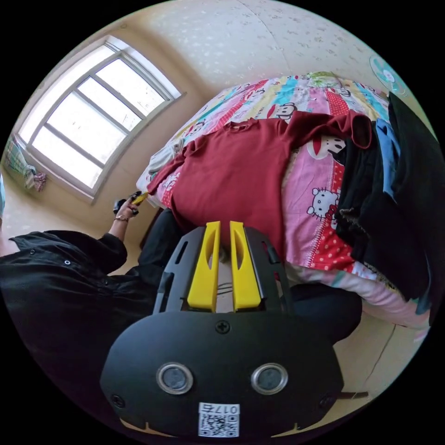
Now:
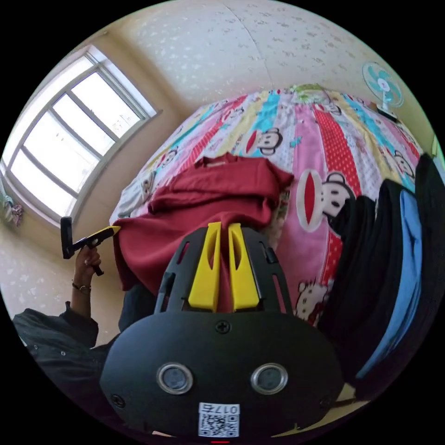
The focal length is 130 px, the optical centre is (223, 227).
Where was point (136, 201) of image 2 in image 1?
[166, 160]
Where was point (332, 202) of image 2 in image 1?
[335, 146]
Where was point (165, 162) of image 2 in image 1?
[193, 132]
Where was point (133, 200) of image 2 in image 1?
[164, 160]
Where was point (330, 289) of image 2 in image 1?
[340, 197]
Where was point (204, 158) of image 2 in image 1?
[231, 122]
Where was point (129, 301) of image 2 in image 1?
[153, 235]
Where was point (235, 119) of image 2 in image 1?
[257, 97]
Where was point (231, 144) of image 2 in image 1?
[254, 114]
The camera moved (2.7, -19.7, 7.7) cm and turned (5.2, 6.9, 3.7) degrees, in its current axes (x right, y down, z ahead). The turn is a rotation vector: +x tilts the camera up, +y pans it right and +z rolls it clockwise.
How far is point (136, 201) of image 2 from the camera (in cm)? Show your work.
Match in image 1: (166, 160)
Lens distortion: too large to triangulate
Estimated depth ≈ 66.6 cm
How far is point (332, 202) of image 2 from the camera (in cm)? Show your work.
Match in image 1: (335, 146)
Lens distortion: too large to triangulate
Estimated depth ≈ 26.8 cm
